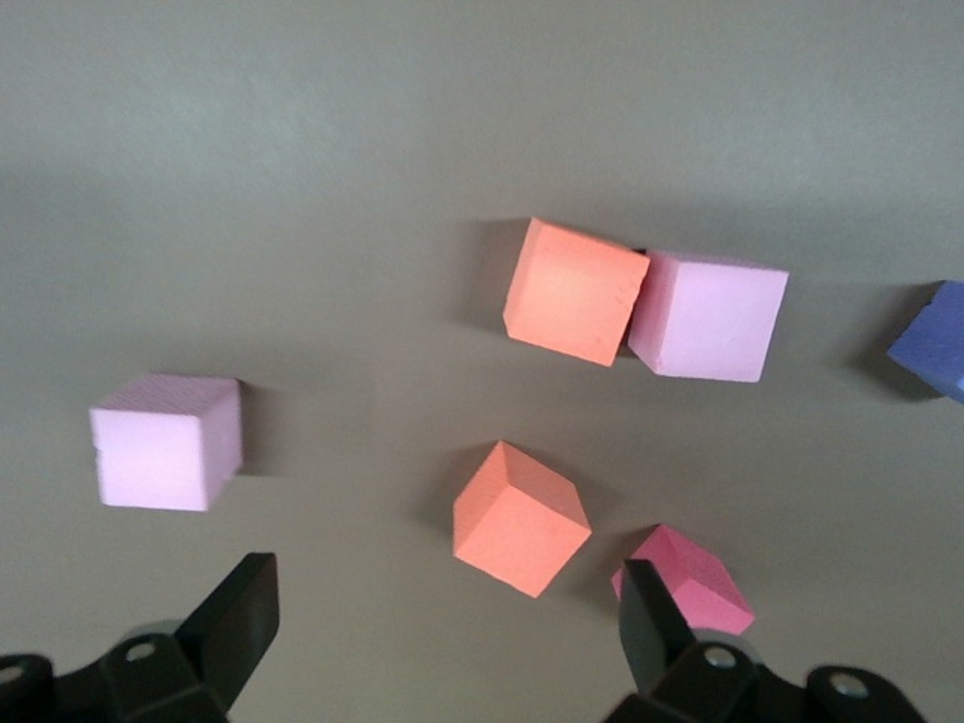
From the camera's view, a person staring at the pink cube at pixel 701,586 hears 'look at the light pink block at pixel 166,430'. Which way do they turn, right or left?
[A] right [B] left
Answer: B
Does hugging the left side of the frame give less or more clearance from the light pink block at pixel 166,430 than hugging the right side?
[A] less [B] more
Answer: A
Which appears later when sweeping across the photo from right to left, the orange block at pixel 520,518 or the pink cube at pixel 701,586?
[A] the orange block [B] the pink cube
Answer: A
Suppose the photo is turned upside down. Does the light pink block at pixel 166,430 end up nearer the top than the pink cube at pixel 701,586?
[A] no [B] yes
Answer: A
